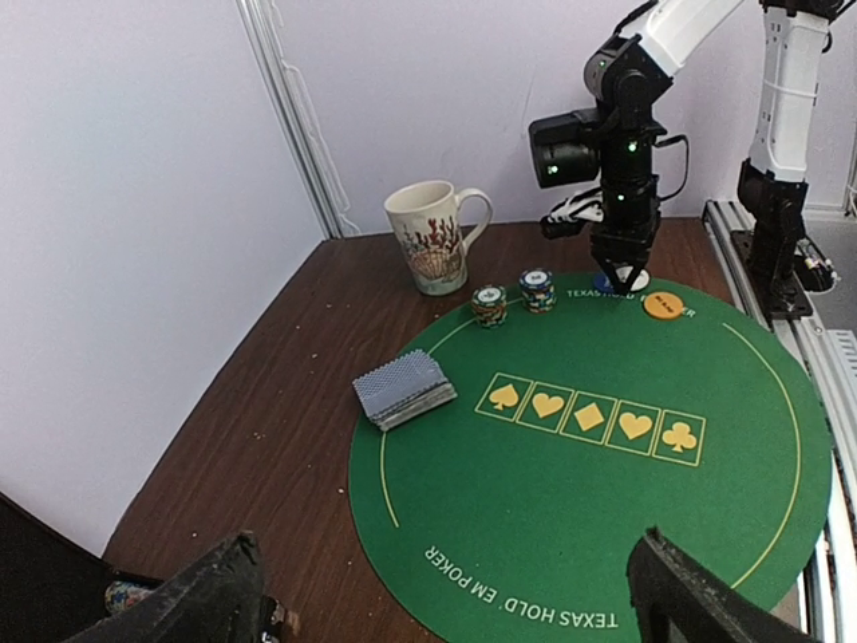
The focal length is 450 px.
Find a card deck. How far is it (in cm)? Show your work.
Position in the image: (405, 387)
Edge pixels: (363, 409), (442, 370)
Size in pixels = sqrt((442 - 363)^2 + (409 - 370)^2) = 88 px
Actual size: about 9.2 cm
Depth = focal length * actual size / size in pixels = 450 * 9.2 / 88 = 47.0 cm
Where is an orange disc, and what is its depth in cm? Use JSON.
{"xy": [662, 307], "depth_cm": 49.3}
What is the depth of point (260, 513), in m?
0.411
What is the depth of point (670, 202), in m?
0.684
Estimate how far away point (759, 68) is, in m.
0.485
